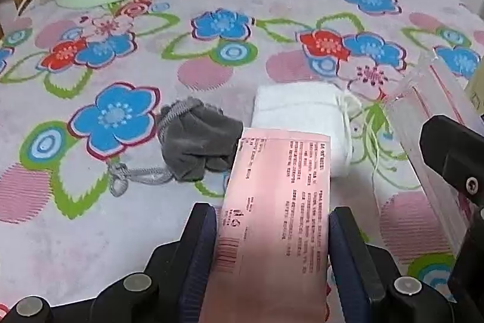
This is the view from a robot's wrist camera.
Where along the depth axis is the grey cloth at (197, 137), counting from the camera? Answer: approx. 0.239 m
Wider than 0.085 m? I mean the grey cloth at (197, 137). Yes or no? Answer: no
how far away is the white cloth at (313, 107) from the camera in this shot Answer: approx. 0.273 m
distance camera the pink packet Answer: approx. 0.113 m
